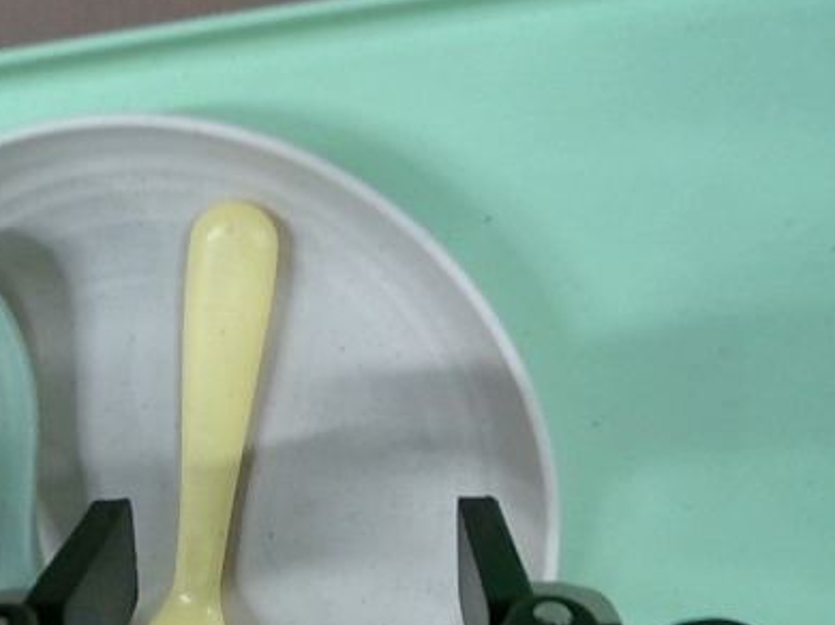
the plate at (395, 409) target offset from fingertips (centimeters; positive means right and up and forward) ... (+2, +1, +5)
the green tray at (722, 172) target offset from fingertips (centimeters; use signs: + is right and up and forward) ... (+10, +7, +5)
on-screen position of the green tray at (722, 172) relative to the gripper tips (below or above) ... above
